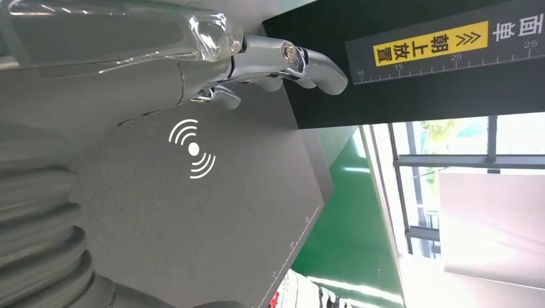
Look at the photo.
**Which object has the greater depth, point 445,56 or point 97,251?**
point 445,56

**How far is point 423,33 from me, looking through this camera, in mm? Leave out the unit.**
206

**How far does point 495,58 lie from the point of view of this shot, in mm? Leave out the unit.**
191

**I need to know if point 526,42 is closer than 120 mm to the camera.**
no

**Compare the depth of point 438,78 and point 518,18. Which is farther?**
point 438,78

